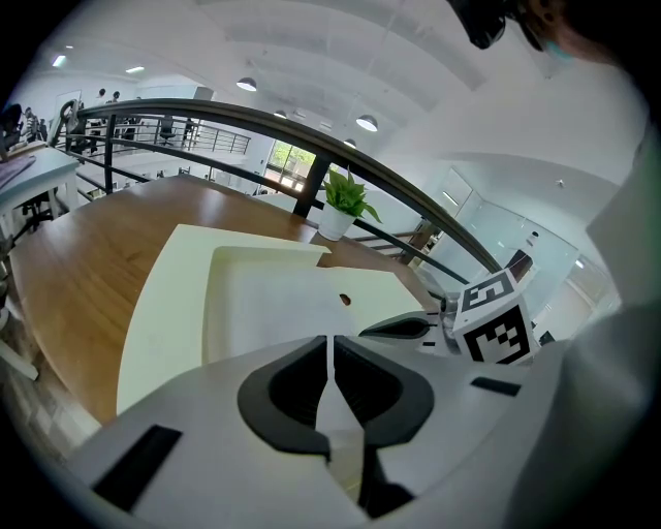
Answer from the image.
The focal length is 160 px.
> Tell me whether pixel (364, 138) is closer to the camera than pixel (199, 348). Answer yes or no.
No.
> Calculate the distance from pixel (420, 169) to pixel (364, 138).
2.94m.
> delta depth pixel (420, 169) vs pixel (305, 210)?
2.25m.
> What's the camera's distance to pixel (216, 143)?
3.43m.
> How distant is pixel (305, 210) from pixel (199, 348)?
0.55m.
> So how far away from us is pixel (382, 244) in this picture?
2.26m.
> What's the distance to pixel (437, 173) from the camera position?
2.59m.
